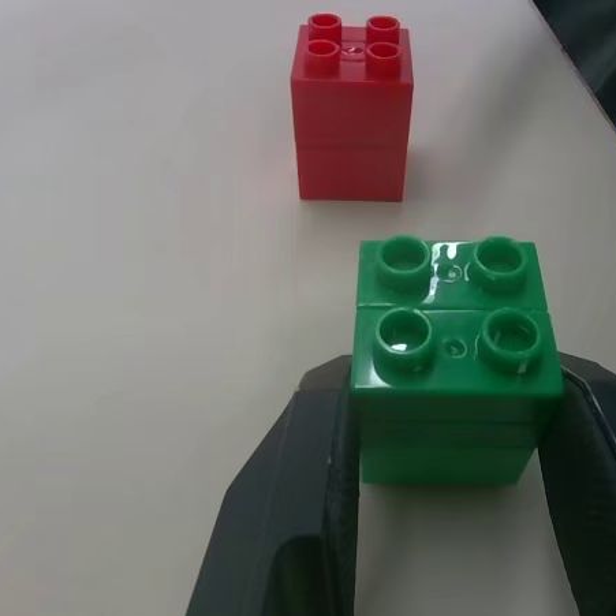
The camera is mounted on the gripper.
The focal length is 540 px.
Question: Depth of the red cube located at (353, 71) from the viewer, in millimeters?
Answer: about 148 mm

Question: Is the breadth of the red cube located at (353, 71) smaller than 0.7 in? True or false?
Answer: false

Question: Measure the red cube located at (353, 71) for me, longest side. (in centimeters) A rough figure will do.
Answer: about 5 cm

